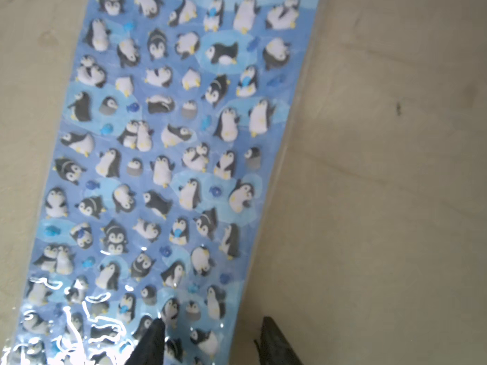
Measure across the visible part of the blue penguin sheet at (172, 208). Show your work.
True size ≈ 9.7 cm
Edges: (47, 178), (257, 229)
Size in pixels = √((257 − 47)² + (229 − 178)²) = 216 px
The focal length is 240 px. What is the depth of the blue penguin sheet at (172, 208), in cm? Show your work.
Distance = focal length × true size ÷ size in pixels = 240 × 9.7 ÷ 216 = 10.8 cm
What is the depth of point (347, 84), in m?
0.10
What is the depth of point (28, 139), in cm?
11.2
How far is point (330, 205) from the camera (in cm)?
9.7
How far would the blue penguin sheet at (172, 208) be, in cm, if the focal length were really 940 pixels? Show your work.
Distance = focal length × true size ÷ size in pixels = 940 × 9.7 ÷ 216 = 42.2 cm
